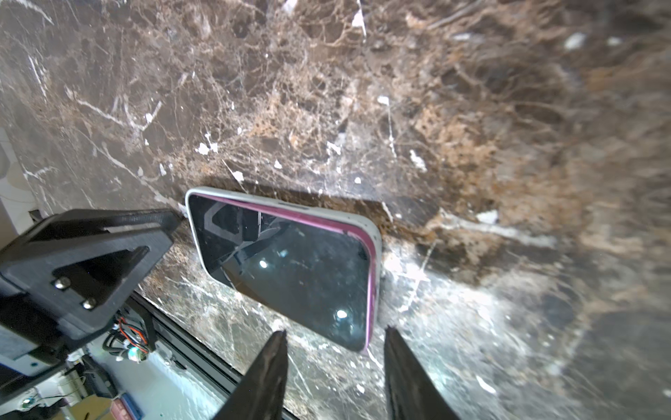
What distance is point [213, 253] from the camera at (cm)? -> 17.8 centimeters
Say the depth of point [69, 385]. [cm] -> 93.9 centimeters
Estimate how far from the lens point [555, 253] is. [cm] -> 9.0 centimeters
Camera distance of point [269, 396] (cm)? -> 7.4 centimeters
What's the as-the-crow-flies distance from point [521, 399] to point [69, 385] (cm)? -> 153.6 centimeters
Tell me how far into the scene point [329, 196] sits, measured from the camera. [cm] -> 13.0 centimeters
